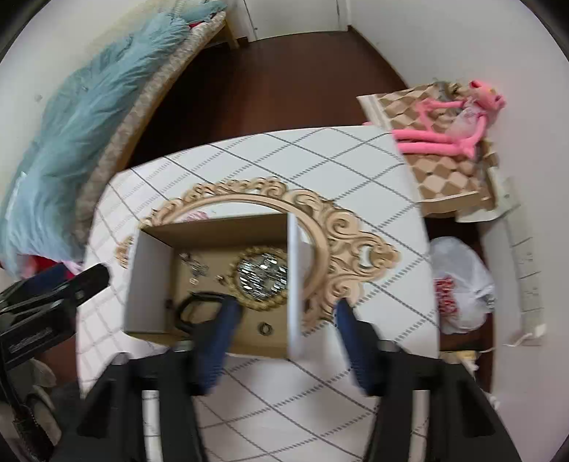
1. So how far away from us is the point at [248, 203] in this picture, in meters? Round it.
0.29
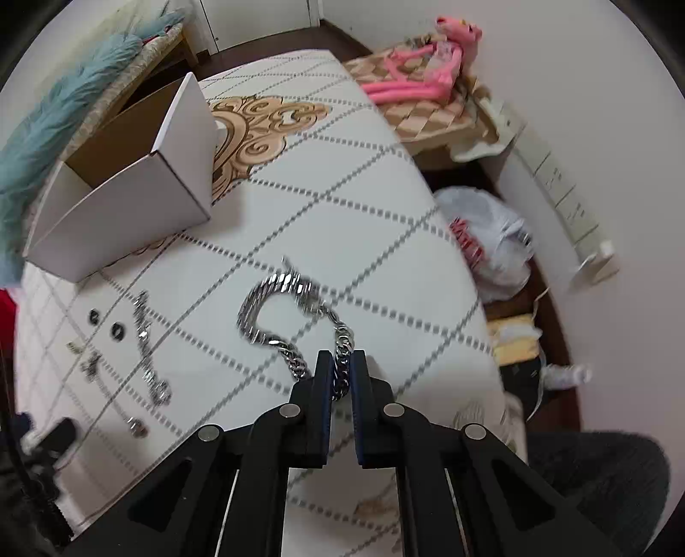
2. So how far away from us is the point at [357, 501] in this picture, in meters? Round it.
0.11
